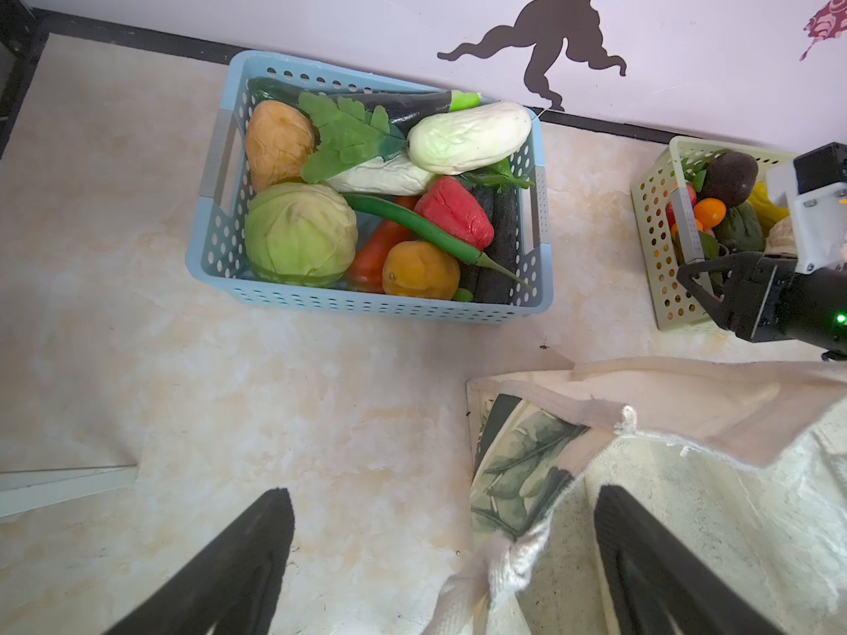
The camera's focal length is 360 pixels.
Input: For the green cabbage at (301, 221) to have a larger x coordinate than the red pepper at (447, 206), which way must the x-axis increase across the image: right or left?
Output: Left
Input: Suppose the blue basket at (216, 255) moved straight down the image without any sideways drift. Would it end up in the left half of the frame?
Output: Yes
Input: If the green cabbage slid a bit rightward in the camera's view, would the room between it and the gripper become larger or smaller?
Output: Smaller
